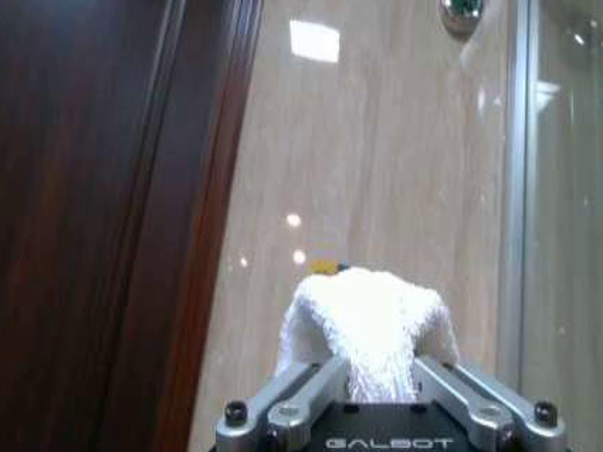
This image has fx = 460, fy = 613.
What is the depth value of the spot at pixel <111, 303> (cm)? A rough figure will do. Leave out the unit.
92
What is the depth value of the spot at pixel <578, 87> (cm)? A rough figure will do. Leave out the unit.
73
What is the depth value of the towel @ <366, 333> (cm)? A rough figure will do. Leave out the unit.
18
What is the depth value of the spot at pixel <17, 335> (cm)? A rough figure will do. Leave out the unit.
91
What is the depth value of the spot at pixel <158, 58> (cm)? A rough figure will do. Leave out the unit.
101
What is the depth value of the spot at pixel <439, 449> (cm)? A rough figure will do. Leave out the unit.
12
